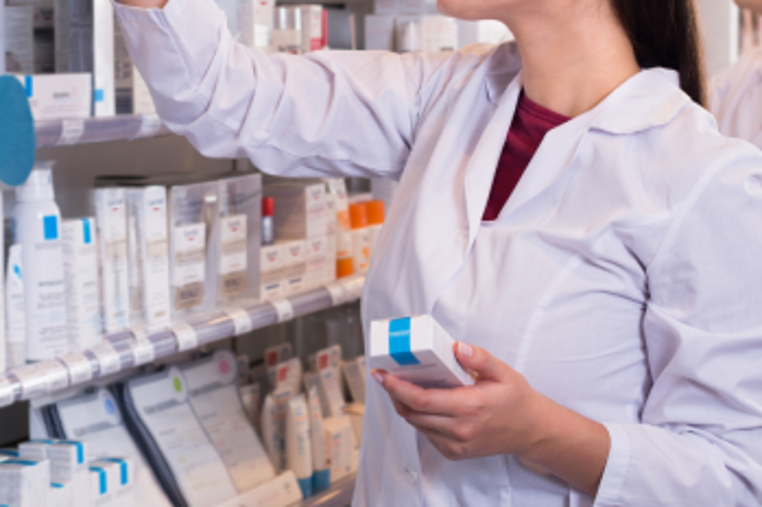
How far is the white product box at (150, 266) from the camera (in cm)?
252.5
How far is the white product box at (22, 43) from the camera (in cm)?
235.4
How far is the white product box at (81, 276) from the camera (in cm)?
234.8
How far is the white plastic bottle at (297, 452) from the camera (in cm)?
303.1
